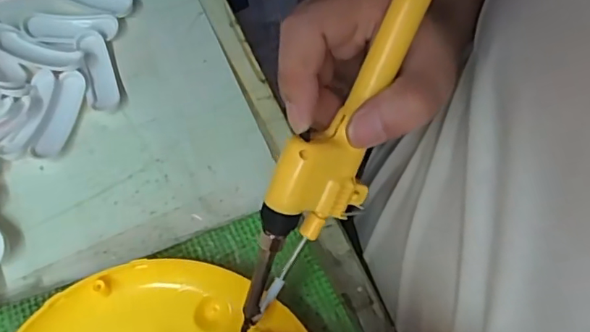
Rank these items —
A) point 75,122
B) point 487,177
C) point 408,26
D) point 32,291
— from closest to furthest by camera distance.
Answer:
point 408,26 < point 487,177 < point 32,291 < point 75,122

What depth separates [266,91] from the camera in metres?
0.40

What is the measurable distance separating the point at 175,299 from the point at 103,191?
9.6 centimetres

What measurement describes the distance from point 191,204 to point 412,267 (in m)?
0.15

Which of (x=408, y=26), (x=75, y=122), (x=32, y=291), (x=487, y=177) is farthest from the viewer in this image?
(x=75, y=122)

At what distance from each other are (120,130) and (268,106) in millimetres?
110

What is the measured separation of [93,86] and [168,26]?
80 millimetres

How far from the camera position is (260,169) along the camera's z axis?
1.202ft

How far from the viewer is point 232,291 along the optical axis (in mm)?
299

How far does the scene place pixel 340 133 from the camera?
0.25 metres

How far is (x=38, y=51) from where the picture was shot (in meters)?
0.37

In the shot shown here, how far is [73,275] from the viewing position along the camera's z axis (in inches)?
12.80

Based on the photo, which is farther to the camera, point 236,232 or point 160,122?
point 160,122

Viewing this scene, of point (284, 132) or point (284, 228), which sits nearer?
point (284, 228)

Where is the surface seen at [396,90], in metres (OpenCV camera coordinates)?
(0.045, -0.034, 0.238)

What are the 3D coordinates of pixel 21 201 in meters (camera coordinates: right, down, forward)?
(-0.184, 0.024, 0.340)

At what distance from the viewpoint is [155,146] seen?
0.37 m

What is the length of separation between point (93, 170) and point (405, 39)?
230mm

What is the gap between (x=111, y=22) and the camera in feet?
1.29

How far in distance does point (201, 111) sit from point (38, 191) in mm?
126

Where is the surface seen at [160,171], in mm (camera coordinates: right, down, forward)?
(-94, 4, 360)

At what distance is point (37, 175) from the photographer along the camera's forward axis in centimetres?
34.8

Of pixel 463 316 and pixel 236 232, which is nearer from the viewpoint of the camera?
pixel 463 316
